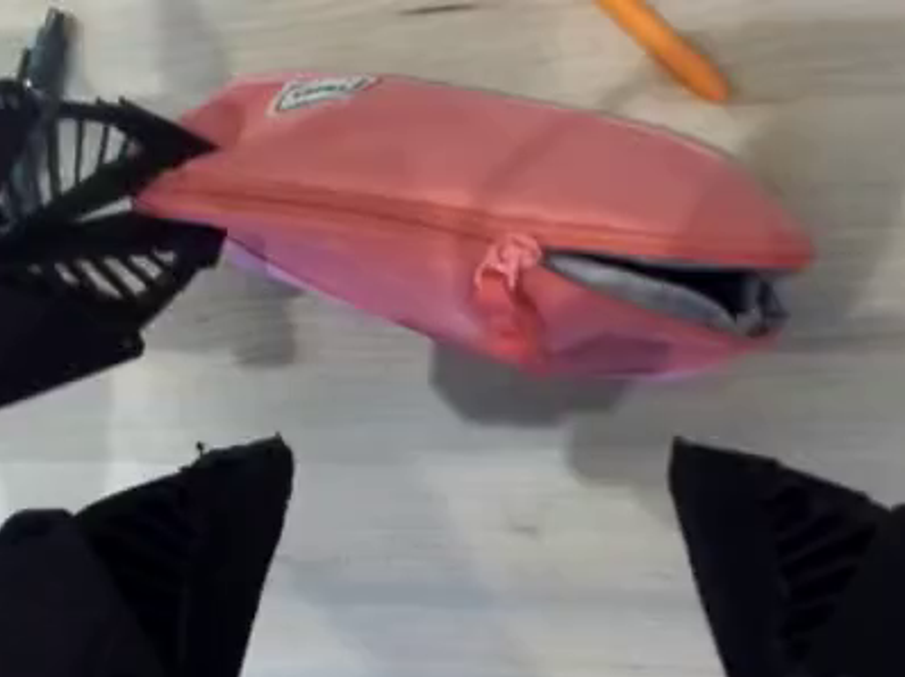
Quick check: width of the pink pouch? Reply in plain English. The physical width of the pink pouch comes out to 8.6 centimetres.
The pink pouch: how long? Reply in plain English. The actual length of the pink pouch is close to 21.6 centimetres.
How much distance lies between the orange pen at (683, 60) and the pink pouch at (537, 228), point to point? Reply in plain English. The segment joining the orange pen at (683, 60) and the pink pouch at (537, 228) has a length of 10.8 centimetres.
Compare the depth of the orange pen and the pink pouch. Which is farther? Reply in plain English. Of the orange pen and the pink pouch, the one with the larger depth is the orange pen.
